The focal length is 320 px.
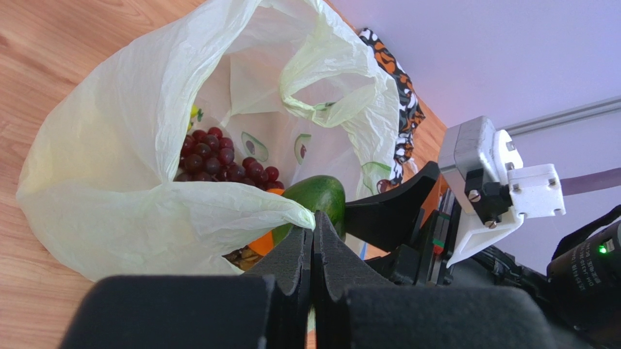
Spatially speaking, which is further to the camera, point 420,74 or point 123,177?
point 420,74

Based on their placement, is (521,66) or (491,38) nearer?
(491,38)

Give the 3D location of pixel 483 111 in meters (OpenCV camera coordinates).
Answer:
(0.508, -0.198, 0.940)

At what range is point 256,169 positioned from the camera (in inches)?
15.43

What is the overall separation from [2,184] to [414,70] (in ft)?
2.728

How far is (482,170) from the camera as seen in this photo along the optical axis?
0.145 m

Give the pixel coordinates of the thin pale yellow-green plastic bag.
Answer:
(109,196)

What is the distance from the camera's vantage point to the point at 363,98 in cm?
31.5

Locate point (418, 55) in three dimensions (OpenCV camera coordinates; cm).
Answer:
(26.1, -31.0, 79.0)

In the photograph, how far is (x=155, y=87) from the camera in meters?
0.173

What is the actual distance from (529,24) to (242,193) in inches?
31.29

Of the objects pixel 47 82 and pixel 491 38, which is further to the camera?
pixel 491 38

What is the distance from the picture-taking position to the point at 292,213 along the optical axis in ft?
0.444

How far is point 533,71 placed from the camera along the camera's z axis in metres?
0.780

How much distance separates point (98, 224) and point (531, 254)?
0.964 m

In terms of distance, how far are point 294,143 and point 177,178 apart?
17.8cm

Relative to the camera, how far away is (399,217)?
255 millimetres

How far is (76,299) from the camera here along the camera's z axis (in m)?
0.296
